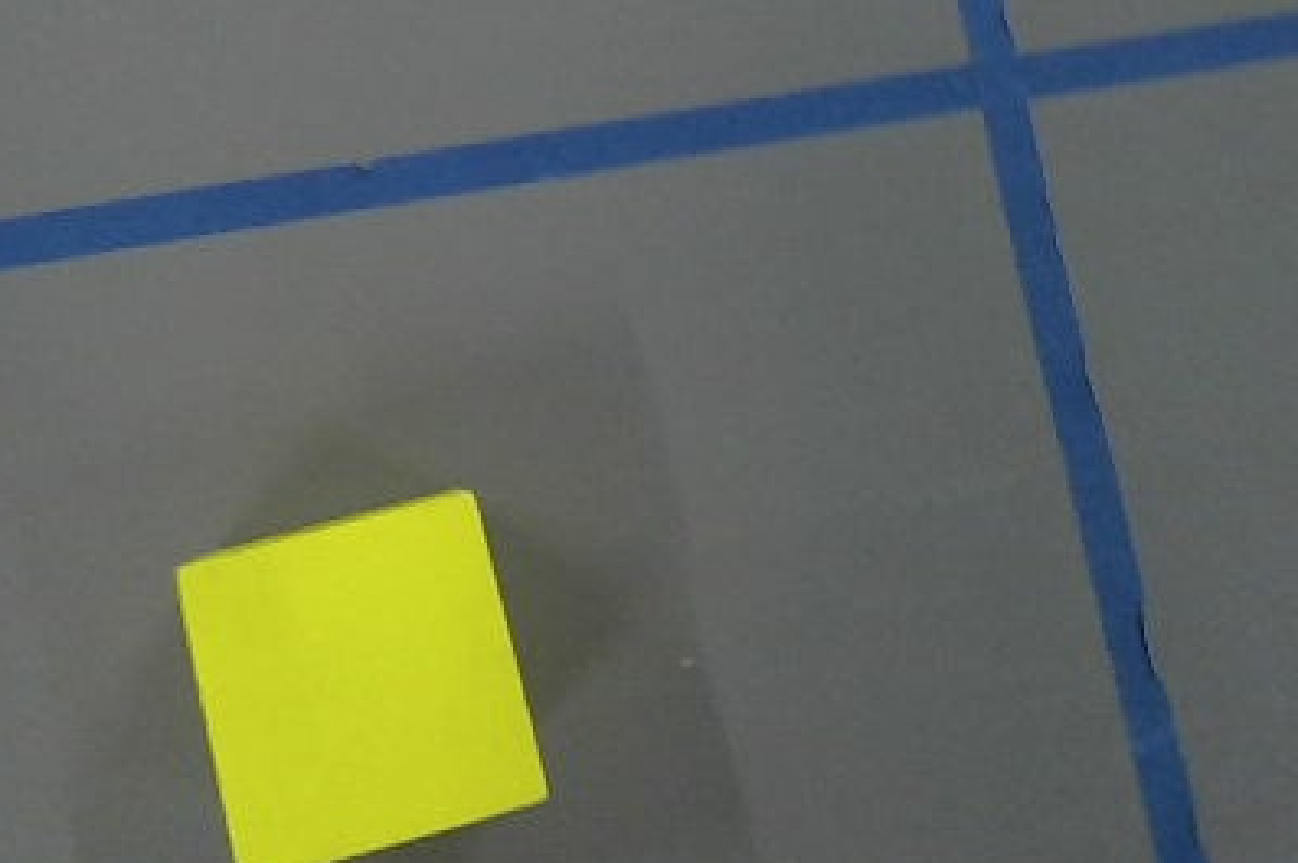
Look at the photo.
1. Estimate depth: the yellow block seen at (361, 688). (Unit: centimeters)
23.9 cm
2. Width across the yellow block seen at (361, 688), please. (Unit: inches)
1.9 in
